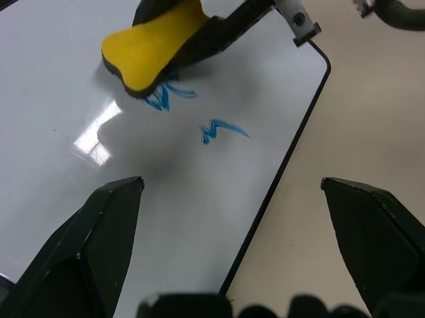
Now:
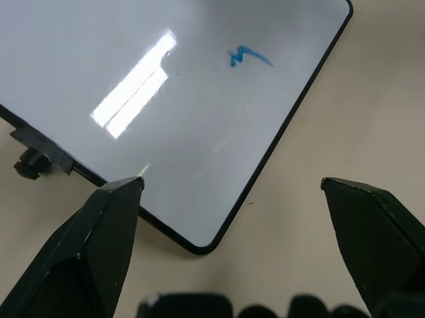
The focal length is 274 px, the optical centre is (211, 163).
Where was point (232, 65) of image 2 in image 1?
[205, 142]
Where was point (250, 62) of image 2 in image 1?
[225, 135]
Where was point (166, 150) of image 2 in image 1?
hidden
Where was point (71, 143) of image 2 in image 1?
[15, 259]
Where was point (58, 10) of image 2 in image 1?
[4, 103]
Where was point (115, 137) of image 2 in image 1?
hidden
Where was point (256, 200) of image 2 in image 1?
[235, 294]
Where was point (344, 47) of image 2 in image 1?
[324, 107]
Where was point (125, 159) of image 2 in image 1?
hidden
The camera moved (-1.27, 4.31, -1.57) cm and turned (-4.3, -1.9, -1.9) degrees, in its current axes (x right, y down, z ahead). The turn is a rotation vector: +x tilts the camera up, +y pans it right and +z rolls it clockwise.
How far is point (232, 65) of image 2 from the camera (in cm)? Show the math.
Same point in image 1: (205, 142)
Lens distortion: small
Corrected for the turn = (205, 142) rotated by (4.3, 1.9, 1.9) degrees = (215, 121)
Parallax in y = 121 − 65 = 56 px
Pixels from centre = 121 − 163 = -42 px
Depth = (focal length × move down − pixels from centre × move ahead) / parallax = (274 × 4.31 − (-42) × (-1.57)) / 56 = (1180.94 − 65.94) / 56 = 1115 / 56 = 19.9 cm
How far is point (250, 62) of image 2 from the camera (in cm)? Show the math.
Same point in image 1: (225, 135)
Lens distortion: small
Corrected for the turn = (225, 135) rotated by (4.3, 1.9, 1.9) degrees = (236, 115)
Parallax in y = 115 − 62 = 53 px
Pixels from centre = 115 − 163 = -48 px
Depth = (focal length × move down − pixels from centre × move ahead) / parallax = (274 × 4.31 − (-48) × (-1.57)) / 53 = (1180.94 − 75.36) / 53 = 1105.58 / 53 = 20.9 cm
